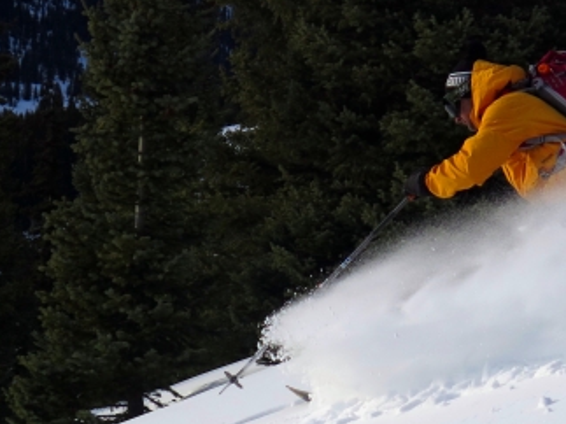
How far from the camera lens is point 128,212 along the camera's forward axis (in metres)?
19.0

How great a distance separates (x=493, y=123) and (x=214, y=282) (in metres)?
12.2

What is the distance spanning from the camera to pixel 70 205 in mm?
19657

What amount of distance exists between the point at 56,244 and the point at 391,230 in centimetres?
671

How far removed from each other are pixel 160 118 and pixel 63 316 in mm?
3681

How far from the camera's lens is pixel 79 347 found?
732 inches

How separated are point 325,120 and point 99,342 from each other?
545cm

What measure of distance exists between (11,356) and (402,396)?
25.4 m

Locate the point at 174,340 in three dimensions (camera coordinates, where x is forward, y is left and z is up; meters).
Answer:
(18.93, 1.82, -2.19)

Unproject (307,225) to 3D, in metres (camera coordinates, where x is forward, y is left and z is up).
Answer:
(15.24, -0.36, -0.18)

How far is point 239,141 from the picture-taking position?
18.5 meters

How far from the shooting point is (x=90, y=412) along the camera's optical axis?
57.9 ft

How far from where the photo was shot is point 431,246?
1281 cm

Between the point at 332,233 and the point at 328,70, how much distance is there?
2.32 meters

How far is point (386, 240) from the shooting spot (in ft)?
49.3

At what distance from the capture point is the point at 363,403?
755cm

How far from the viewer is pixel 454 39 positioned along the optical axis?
13.7 meters

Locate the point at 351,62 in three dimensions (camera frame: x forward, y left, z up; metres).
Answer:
(15.26, -0.97, 2.16)
